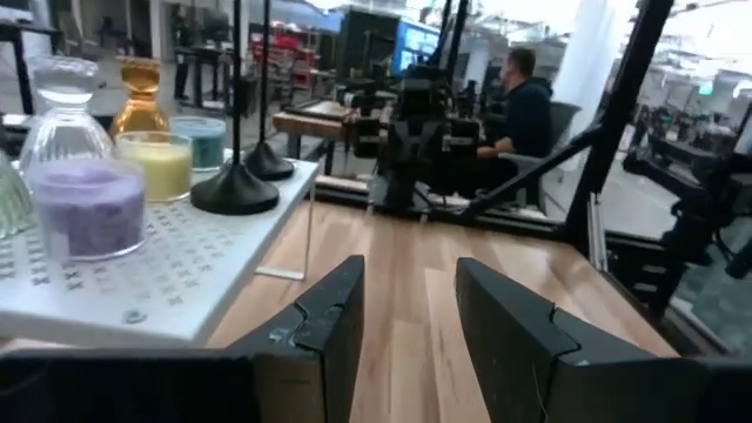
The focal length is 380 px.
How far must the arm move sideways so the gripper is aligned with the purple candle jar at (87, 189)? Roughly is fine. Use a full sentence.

The left/right gap between the gripper fingers and the purple candle jar at (87, 189) measures 17 cm to the left.

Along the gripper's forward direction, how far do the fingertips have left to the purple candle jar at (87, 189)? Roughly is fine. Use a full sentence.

Along where the gripper points, the separation between its tips and the purple candle jar at (87, 189) is 10 cm.

